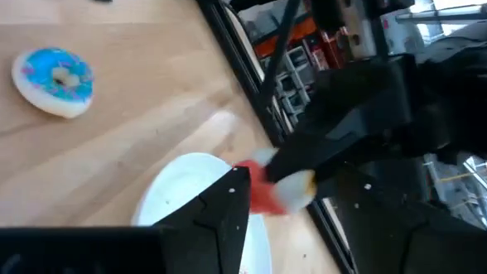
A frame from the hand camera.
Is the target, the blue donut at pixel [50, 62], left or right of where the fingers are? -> Left
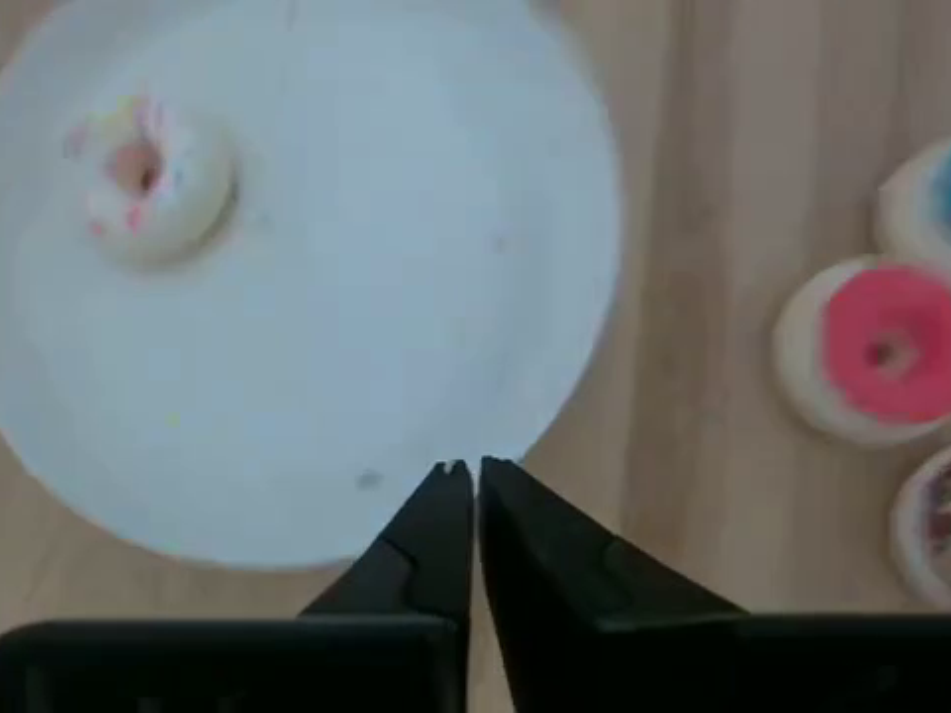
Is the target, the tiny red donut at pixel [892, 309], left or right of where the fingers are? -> Right
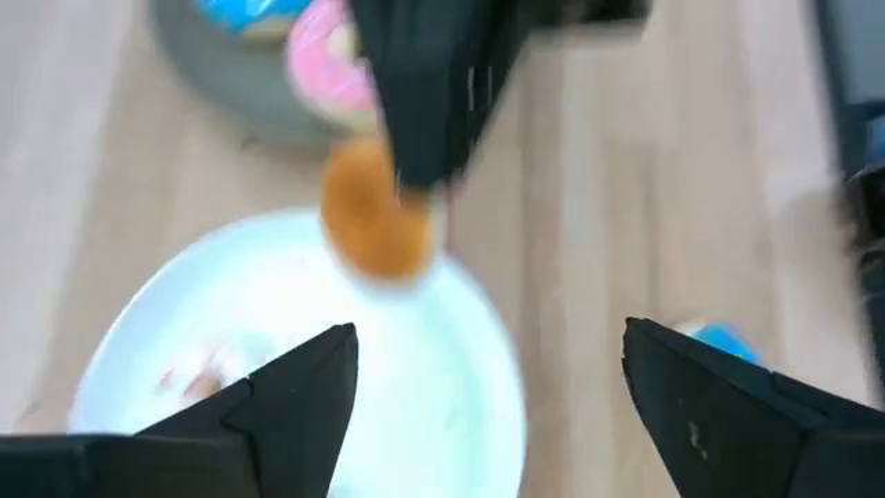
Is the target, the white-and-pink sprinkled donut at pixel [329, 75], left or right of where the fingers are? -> Left
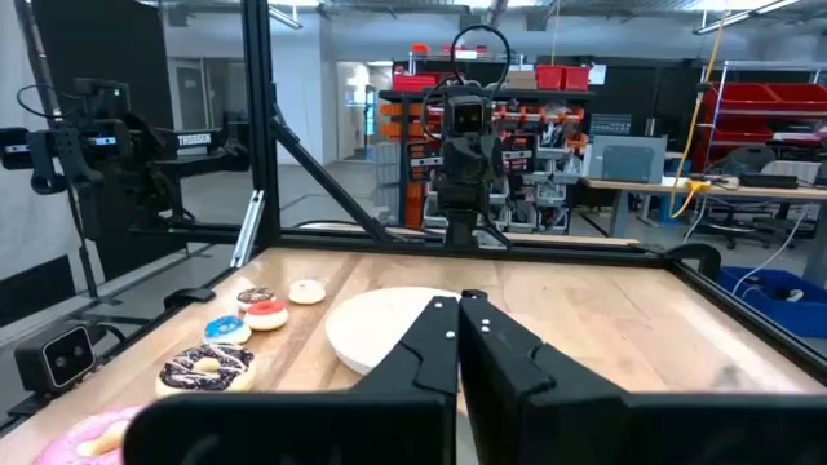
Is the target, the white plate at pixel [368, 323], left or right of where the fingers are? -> Left
